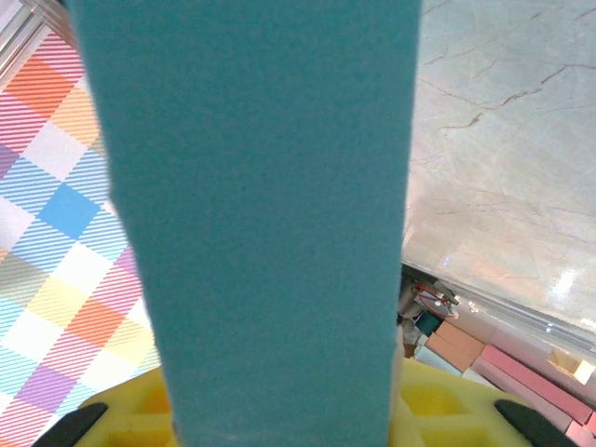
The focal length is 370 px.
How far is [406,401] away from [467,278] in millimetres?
358

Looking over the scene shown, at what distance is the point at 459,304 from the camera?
0.520 meters

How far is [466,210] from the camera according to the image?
0.231m

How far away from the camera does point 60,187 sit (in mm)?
741

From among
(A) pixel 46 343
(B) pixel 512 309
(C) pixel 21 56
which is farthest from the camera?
(A) pixel 46 343

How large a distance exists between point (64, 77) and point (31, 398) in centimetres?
67.2

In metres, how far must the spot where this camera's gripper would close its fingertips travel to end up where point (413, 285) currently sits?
0.542

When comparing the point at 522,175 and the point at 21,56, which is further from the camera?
the point at 21,56

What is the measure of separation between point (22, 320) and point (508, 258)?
888 millimetres

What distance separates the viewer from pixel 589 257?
182 mm

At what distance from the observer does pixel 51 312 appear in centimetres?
76.5

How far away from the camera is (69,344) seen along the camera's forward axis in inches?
30.77

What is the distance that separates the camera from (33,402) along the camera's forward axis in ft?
2.548

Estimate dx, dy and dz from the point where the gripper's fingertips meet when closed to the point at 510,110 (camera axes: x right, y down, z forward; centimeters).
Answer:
(7.4, -7.5, 3.3)

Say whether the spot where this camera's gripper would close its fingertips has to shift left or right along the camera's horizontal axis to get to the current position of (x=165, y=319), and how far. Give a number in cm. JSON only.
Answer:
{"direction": "left", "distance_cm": 2.0}

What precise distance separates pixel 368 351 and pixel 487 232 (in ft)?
0.721

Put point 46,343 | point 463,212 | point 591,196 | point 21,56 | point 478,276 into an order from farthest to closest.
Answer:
1. point 46,343
2. point 21,56
3. point 478,276
4. point 463,212
5. point 591,196

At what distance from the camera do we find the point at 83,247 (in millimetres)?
767

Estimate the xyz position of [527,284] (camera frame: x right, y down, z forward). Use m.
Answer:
(0.181, 0.046, 0.281)

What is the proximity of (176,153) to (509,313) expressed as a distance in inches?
17.60

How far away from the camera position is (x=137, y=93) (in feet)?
0.139

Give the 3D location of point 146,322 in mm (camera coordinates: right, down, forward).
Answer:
(-331, 220, 820)

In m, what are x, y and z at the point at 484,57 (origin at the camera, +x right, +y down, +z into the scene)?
(0.059, -0.052, 0.113)

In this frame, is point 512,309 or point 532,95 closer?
point 532,95

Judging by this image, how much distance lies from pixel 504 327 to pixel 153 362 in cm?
72.2

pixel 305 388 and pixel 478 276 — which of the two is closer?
pixel 305 388

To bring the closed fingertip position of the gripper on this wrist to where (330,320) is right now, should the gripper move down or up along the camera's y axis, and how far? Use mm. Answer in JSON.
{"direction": "up", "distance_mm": 21}
